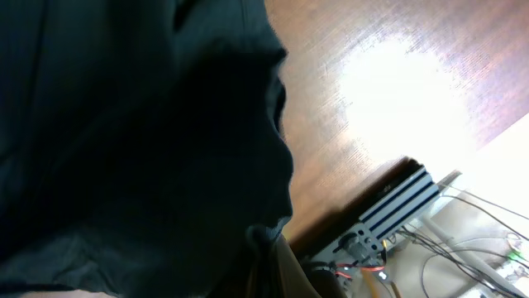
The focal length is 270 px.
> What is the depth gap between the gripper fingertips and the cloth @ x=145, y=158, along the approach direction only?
Close to 167 mm.
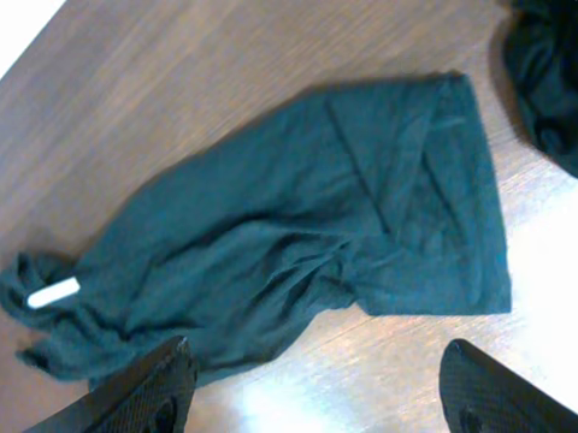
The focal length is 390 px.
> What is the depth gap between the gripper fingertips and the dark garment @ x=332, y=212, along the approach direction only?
Close to 287 mm.
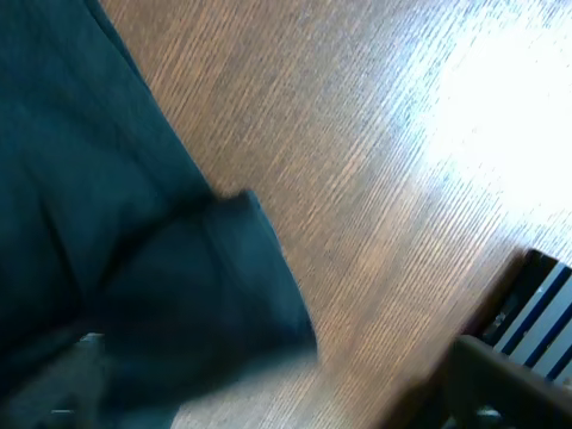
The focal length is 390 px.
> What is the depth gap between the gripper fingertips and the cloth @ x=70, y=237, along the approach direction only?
Close to 121 mm.
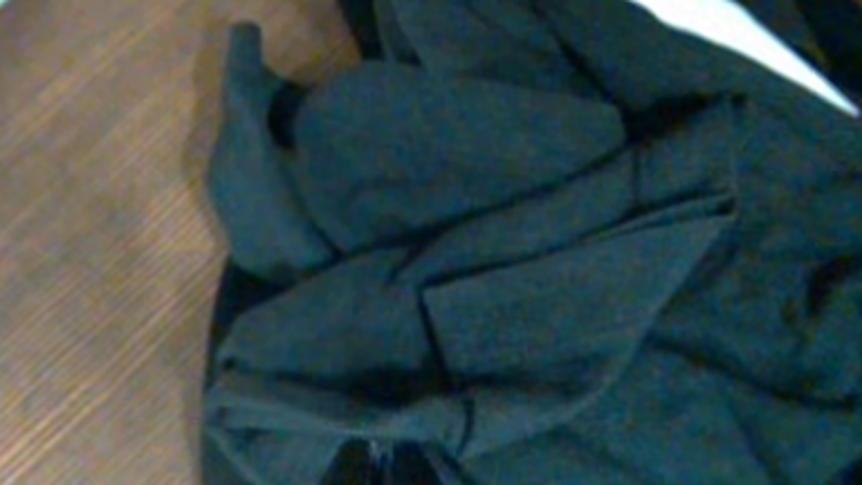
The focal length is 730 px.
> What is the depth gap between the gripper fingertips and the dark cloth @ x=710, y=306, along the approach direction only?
Close to 89 mm.
